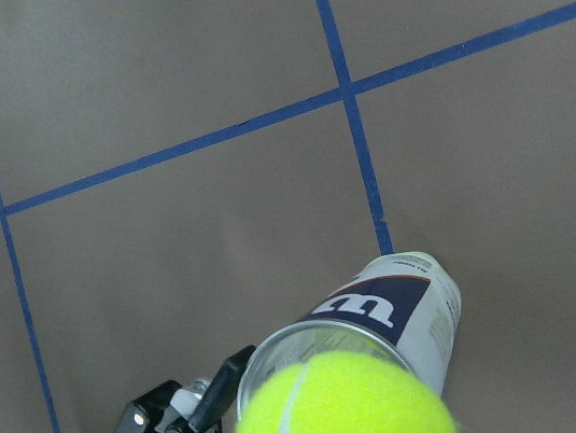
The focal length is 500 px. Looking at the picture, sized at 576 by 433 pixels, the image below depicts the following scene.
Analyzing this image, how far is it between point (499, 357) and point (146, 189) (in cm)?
33.4

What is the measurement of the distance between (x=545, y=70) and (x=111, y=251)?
15.93 inches

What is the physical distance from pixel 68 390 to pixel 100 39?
1.181ft

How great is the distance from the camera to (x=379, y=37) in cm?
37.5

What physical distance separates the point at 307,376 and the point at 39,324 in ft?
1.59

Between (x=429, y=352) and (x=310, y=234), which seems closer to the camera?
(x=429, y=352)

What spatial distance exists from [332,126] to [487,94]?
116 mm

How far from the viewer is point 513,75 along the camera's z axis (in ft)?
1.12

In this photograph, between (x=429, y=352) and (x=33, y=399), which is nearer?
(x=429, y=352)

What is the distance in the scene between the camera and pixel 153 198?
467 mm

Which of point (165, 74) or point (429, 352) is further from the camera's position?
point (165, 74)

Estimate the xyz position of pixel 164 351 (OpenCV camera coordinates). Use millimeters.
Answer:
(-118, 129, 476)

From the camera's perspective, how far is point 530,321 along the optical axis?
0.35 m

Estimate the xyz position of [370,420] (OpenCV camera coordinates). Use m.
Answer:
(0.022, 0.053, 0.128)

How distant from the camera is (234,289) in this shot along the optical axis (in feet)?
1.45

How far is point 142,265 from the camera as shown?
478 mm

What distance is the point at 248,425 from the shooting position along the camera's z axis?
0.14 metres

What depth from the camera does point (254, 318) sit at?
1.427 ft

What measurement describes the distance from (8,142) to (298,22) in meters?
0.34

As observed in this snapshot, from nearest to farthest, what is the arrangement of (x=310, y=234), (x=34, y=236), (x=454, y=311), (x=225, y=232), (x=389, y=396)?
1. (x=389, y=396)
2. (x=454, y=311)
3. (x=310, y=234)
4. (x=225, y=232)
5. (x=34, y=236)

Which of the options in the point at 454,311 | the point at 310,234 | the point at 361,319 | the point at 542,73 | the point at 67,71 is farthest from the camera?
the point at 67,71

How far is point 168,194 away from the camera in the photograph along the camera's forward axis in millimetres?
460

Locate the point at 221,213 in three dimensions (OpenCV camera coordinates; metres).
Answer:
(-0.059, -0.002, 0.440)
